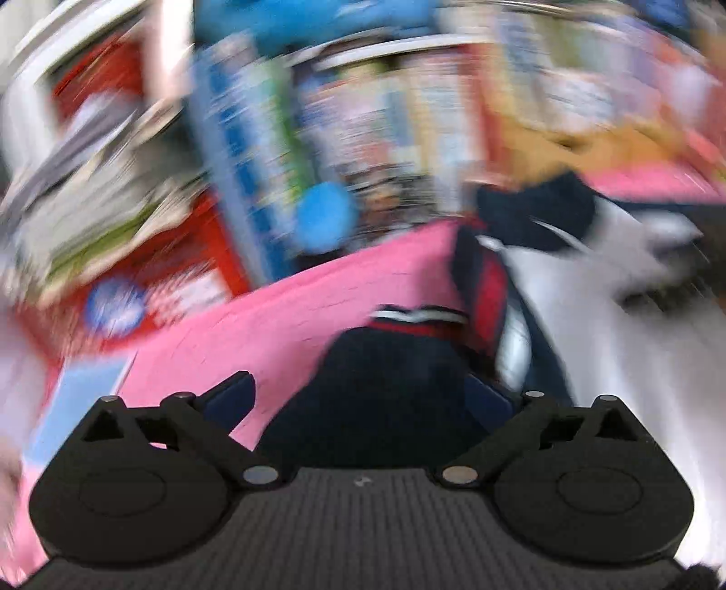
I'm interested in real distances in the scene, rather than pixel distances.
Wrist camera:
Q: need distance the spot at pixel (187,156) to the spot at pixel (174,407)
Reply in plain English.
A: Measured in 3D, the distance from the spot at pixel (187,156) to the spot at pixel (174,407) is 12.3 in.
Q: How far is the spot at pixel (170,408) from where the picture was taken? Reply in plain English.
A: Judging by eye, the spot at pixel (170,408) is 3.2 in from the camera.
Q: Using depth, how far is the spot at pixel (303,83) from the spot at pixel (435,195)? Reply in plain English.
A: As the crow flies, the spot at pixel (303,83) to the spot at pixel (435,195) is 8.7 in.
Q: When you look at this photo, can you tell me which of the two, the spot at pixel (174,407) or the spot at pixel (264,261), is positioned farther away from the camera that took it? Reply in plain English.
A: Of the spot at pixel (174,407) and the spot at pixel (264,261), the more remote from the camera is the spot at pixel (264,261).
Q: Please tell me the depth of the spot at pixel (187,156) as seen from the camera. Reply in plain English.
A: From the viewpoint of this photo, the spot at pixel (187,156) is 11.9 in away.
